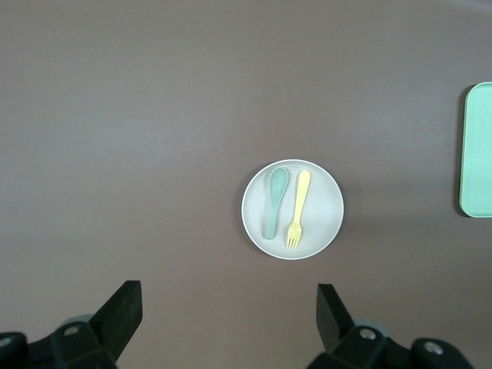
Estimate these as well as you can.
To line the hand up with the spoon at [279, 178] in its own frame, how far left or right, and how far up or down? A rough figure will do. 7 cm to the right / 4 cm up
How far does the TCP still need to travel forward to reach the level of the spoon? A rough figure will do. around 43 cm
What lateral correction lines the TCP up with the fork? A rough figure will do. 10 cm to the right
